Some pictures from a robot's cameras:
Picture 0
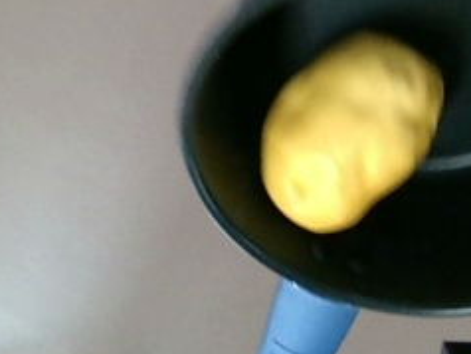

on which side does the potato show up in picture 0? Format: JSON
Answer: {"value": "right"}
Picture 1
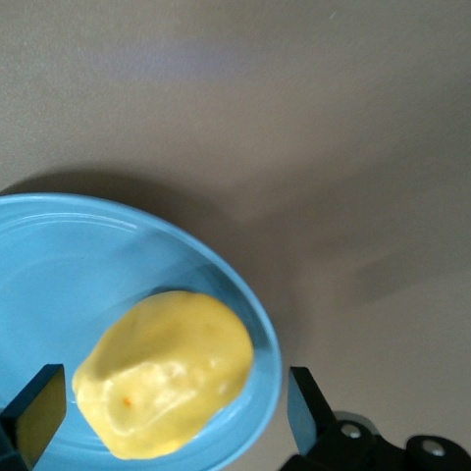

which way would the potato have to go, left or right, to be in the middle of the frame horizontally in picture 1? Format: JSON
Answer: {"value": "right"}
